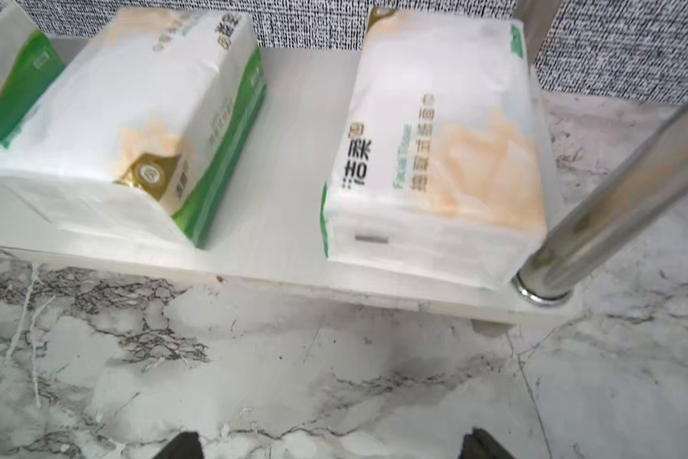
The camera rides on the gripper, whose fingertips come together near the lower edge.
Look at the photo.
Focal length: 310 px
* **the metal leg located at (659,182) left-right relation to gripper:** Right
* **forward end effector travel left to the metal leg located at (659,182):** 3.3 cm
